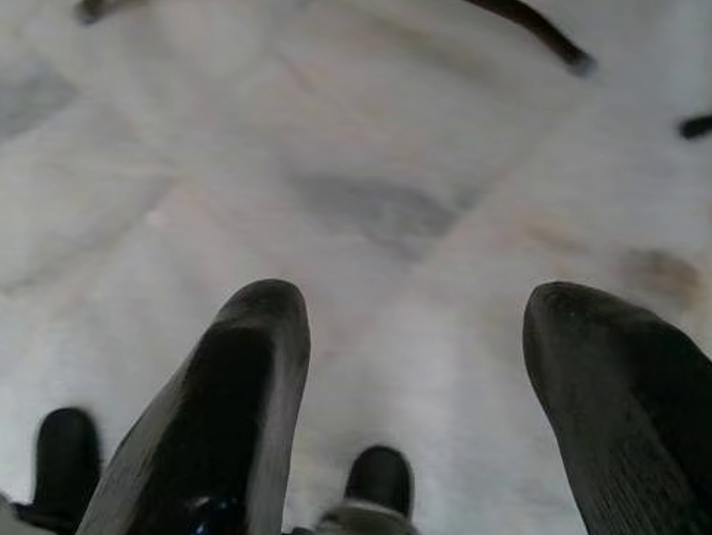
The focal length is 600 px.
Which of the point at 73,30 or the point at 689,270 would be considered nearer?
the point at 689,270

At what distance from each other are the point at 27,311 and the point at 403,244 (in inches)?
17.30

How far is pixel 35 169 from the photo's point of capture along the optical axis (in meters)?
0.71

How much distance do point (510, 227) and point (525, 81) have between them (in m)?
0.22

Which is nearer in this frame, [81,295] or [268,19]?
[81,295]

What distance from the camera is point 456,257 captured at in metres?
0.66

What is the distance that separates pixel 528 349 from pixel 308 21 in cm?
77.4

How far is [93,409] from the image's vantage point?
2.104 feet

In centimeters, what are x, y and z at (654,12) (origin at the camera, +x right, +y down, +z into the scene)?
(41.6, -35.7, 83.9)

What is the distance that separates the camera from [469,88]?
75.1 cm

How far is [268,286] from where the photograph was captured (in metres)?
0.10

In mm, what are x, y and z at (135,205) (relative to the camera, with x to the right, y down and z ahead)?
(-262, -72, 692)

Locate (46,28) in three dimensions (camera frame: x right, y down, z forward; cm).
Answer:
(-42.5, -32.7, 78.5)

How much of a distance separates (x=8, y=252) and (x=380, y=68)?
51.2cm

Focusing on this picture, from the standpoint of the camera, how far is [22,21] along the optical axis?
0.79 meters

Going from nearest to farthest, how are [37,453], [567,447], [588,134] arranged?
1. [567,447]
2. [37,453]
3. [588,134]

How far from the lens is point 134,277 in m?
0.67

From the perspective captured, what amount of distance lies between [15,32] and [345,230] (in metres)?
0.55

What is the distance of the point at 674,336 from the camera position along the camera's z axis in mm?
75

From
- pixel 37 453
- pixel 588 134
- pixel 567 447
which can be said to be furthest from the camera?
pixel 588 134

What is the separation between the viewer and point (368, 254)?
2.183 ft

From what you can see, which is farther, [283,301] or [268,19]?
[268,19]

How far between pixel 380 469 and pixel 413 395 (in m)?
0.09
